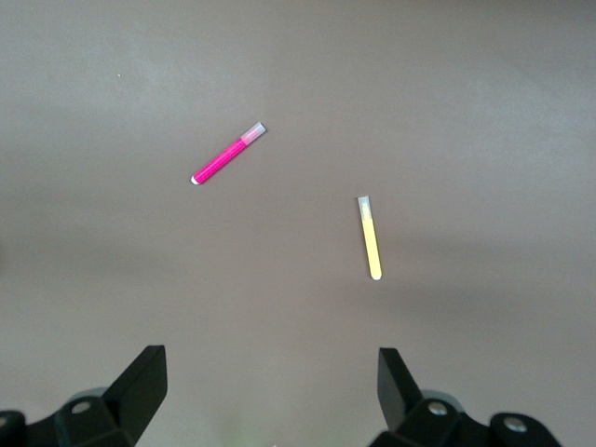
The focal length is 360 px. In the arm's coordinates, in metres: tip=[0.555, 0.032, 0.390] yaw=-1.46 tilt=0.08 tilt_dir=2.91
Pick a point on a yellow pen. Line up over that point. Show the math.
Yellow pen: at (363, 200)
Spot straight below the gripper: (297, 214)
Offset right in the image ≈ 0.100 m
Offset up in the image ≈ 0.020 m
Image right, in the arm's axes = (cos(yaw), sin(yaw)) = (cos(-1.46), sin(-1.46)) = (0.111, -0.994)
Image up, in the arm's axes = (-sin(yaw), cos(yaw)) = (0.994, 0.111)
Move = offset right × image right + offset up × image up = 0.100 × (0.111, -0.994) + 0.020 × (0.994, 0.111) = (0.031, -0.097) m
New position = tip + move = (0.555, 0.032) + (0.031, -0.097) = (0.586, -0.065) m
Length of the move = √(0.031² + (-0.097)²) = 0.102 m
Lined up before the move (within 0.02 m)? 0.102 ≥ 0.02, so no
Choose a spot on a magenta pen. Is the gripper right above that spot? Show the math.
Magenta pen: at (220, 160)
Spot straight below the gripper: (297, 214)
Offset right in the image ≈ -0.112 m
Offset up in the image ≈ 0.083 m
Image right, in the arm's axes = (cos(yaw), sin(yaw)) = (cos(-1.46), sin(-1.46)) = (0.111, -0.994)
Image up, in the arm's axes = (-sin(yaw), cos(yaw)) = (0.994, 0.111)
Move = offset right × image right + offset up × image up = -0.112 × (0.111, -0.994) + 0.083 × (0.994, 0.111) = (0.070, 0.121) m
New position = tip + move = (0.555, 0.032) + (0.070, 0.121) = (0.625, 0.153) m
Length of the move = √(0.070² + 0.121²) = 0.140 m
Lined up (within 0.02 m)? 0.140 ≥ 0.02, so no
